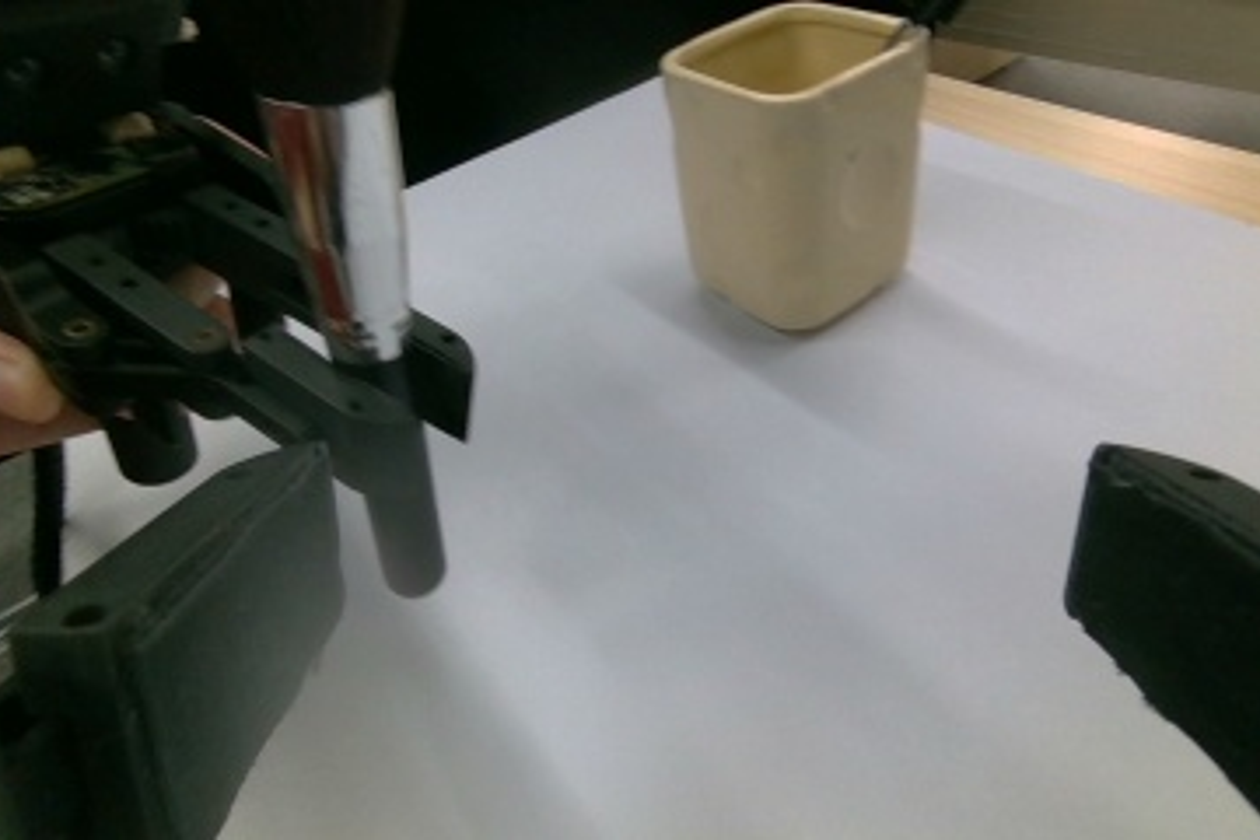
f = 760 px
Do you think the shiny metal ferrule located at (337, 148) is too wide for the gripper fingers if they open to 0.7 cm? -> yes
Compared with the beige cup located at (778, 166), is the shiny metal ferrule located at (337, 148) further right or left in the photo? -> left
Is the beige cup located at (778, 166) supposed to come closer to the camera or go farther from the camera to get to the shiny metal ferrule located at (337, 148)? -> closer
